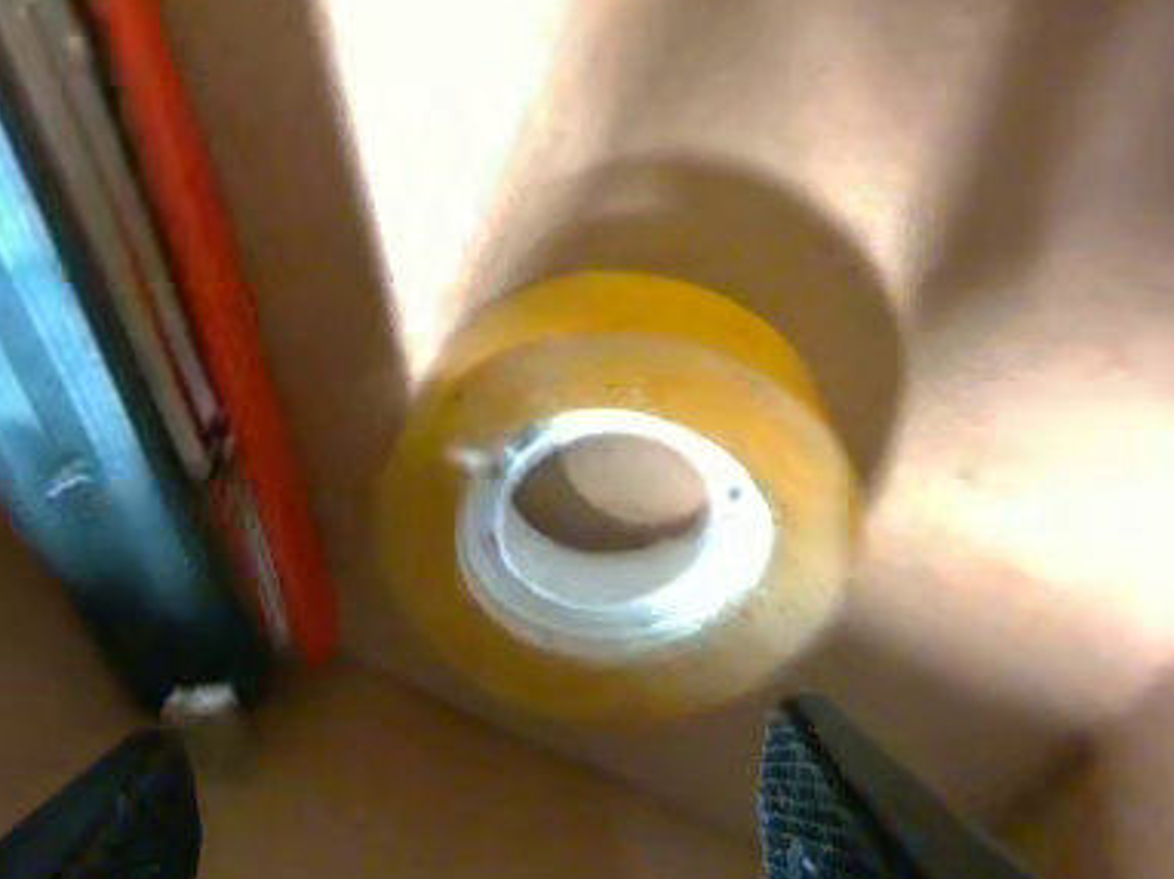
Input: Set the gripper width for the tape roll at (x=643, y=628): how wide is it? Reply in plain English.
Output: The tape roll at (x=643, y=628) is roughly 53 millimetres across.
